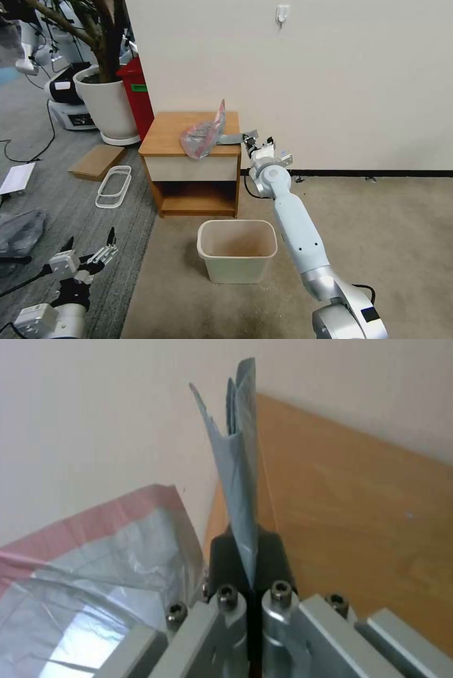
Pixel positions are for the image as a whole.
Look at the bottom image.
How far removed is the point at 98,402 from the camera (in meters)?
0.374

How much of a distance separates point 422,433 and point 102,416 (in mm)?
509

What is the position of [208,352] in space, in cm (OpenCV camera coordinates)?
(-2.4, -16.0, 35.4)

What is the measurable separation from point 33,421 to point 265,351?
0.344 metres

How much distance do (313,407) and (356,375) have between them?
0.220ft

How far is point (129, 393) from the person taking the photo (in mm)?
371

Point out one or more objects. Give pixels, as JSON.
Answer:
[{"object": "garbage bag", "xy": [241, 464]}]

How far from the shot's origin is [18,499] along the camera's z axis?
0.437 metres

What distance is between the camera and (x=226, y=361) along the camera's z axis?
360 millimetres

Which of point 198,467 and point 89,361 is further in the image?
point 198,467

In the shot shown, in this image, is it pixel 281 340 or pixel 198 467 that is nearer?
pixel 281 340

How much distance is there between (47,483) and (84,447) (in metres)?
0.088

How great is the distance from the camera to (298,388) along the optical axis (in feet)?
1.256

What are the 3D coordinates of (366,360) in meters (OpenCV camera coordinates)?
(0.200, -0.159, 0.372)

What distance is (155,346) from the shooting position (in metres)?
0.346

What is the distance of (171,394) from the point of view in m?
0.376

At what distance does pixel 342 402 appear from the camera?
0.397 metres
